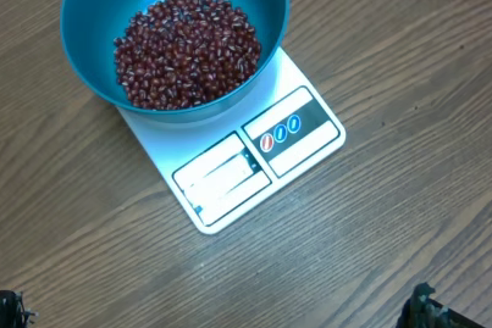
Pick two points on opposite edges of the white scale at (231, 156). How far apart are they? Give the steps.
True size ≈ 15.3 cm
Edges: (162, 174), (306, 78)
Size in the image = sqrt((306 - 162)^2 + (174 - 78)^2) = 173 px
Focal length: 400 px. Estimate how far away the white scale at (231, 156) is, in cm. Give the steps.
Depth = focal length * true size / size in the image = 400 * 15.3 / 173 = 35.4 cm
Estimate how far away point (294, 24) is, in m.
0.389
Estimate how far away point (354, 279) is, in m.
0.328
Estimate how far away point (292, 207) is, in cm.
34.7
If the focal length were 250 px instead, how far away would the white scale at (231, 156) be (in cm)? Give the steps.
Depth = focal length * true size / size in the image = 250 * 15.3 / 173 = 22.1 cm
